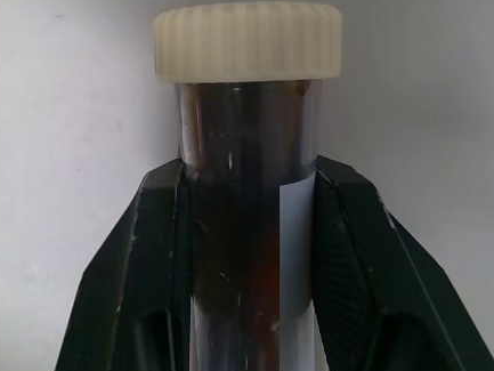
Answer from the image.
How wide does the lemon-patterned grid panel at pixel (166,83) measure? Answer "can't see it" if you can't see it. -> can't see it
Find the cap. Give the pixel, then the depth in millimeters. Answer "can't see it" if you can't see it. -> (248,42), 70 mm
